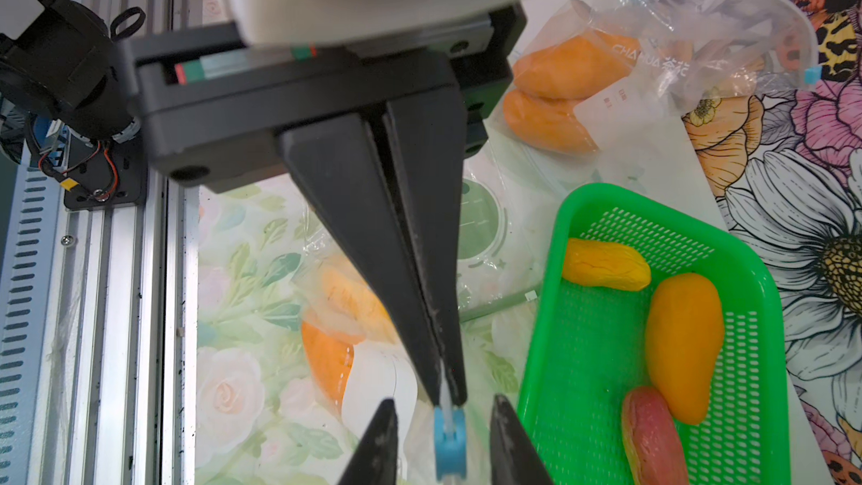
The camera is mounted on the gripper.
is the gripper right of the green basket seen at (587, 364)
No
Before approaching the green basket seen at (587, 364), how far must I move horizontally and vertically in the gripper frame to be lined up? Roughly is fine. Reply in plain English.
In gripper coordinates, pointing the fingers straight at the green basket seen at (587, 364) calls for a shift of 7 in to the right and 10 in down.
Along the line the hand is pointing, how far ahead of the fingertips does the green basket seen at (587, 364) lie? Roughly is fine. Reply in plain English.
The fingertips would draw even with the green basket seen at (587, 364) after a forward move of 9 in.
